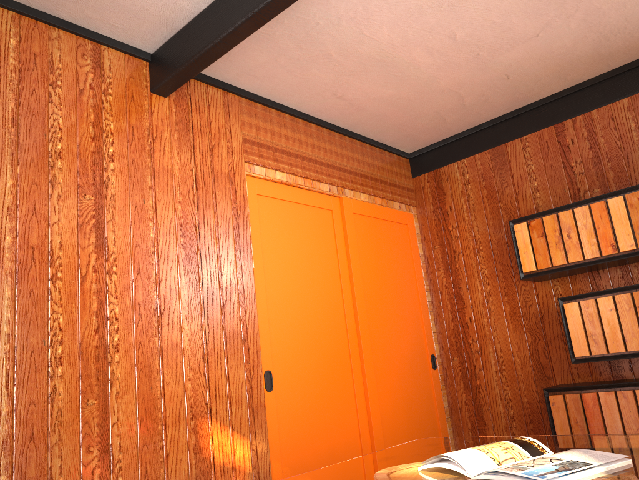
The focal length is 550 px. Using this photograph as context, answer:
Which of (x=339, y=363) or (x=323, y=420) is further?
(x=339, y=363)

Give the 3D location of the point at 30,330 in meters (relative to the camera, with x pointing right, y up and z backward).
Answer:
(-1.08, -0.34, -2.07)

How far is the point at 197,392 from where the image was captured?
8.30 ft

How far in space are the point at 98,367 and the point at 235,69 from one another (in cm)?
170

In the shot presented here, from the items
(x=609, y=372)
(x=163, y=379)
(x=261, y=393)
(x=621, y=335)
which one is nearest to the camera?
(x=163, y=379)

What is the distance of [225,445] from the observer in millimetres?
2569

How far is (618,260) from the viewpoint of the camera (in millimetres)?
3161

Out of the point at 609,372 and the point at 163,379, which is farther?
the point at 609,372

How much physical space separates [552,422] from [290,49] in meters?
2.61

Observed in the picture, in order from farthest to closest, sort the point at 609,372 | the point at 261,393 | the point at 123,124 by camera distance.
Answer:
the point at 609,372, the point at 261,393, the point at 123,124

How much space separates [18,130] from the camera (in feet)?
7.29

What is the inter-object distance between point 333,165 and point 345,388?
145 cm

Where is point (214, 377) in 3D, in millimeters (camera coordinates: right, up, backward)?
(-495, -648, -2620)

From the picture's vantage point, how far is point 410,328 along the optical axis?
13.1ft

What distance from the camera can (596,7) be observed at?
2.84 meters

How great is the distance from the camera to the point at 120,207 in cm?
247

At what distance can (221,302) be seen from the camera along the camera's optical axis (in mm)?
2758

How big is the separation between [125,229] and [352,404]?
5.73 feet

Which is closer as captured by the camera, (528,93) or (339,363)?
(339,363)

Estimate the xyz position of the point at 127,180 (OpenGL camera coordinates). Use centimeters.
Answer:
(-88, 27, -253)

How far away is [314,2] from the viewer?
2.55 m

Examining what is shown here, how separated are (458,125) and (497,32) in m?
1.16

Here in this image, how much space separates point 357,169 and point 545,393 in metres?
1.89
